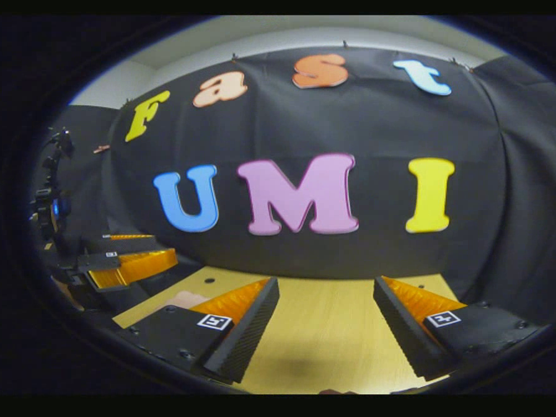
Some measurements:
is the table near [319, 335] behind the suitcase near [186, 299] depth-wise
no
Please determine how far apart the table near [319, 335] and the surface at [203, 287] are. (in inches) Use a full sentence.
As the crow flies, the table near [319, 335] to the surface at [203, 287] is 22.2 in.
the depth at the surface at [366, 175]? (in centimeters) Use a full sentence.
The camera is separated from the surface at [366, 175] by 50.2 cm.
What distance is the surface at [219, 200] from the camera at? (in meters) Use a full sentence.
In this image, the depth of the surface at [219, 200] is roughly 0.686 m.
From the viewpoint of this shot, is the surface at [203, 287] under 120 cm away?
yes
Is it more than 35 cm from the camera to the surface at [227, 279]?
yes
